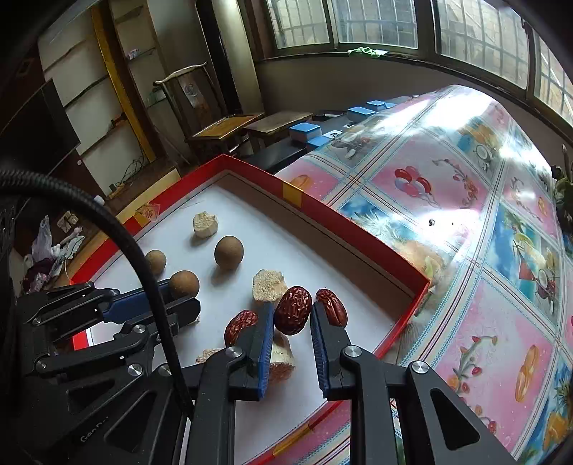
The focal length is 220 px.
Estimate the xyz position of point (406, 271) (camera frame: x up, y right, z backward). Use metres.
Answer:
(-0.012, 0.081, -0.136)

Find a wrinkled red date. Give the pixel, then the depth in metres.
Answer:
(293, 315), 0.118 metres

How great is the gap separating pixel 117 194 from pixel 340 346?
1.999 meters

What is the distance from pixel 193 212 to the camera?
0.233 metres

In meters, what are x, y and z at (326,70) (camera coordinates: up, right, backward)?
(1.207, 0.248, -1.061)

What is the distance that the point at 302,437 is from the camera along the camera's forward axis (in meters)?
0.104

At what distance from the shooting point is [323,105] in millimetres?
1290

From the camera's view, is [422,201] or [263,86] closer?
[422,201]

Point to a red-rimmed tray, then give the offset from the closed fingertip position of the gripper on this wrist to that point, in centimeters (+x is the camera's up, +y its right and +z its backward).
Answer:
(322,211), offset (7.1, 2.7, -4.7)

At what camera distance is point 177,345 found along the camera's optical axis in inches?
5.68

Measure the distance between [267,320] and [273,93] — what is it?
1.935 metres

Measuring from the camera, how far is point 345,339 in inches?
3.48

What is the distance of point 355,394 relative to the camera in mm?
61

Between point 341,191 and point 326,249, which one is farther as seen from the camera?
point 341,191

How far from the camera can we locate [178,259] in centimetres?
19.4

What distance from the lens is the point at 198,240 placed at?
0.204 metres

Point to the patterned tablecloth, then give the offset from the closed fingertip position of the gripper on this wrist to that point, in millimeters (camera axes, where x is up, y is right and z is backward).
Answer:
[466,200], offset (100, 208, -63)

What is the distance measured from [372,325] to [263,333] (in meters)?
0.084

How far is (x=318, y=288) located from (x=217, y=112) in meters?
1.730

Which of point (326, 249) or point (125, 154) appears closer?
point (326, 249)
